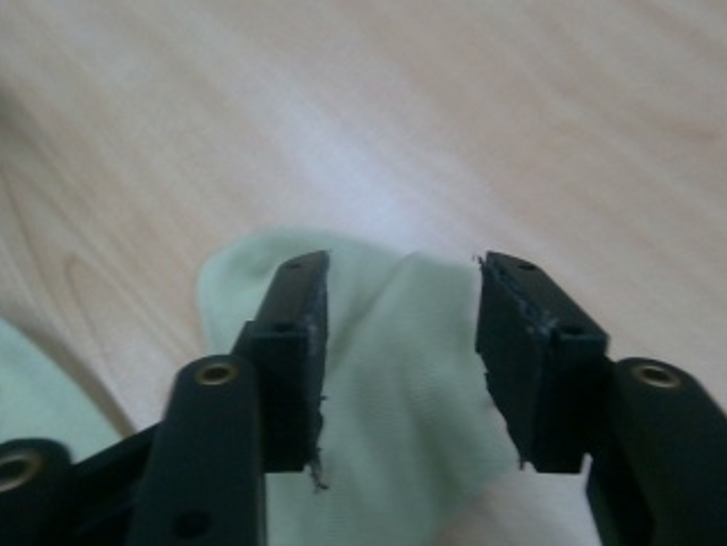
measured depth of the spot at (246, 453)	0.056 m
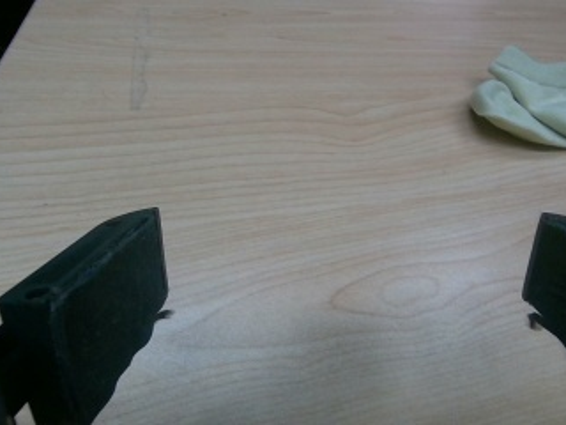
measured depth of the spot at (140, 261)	0.082 m
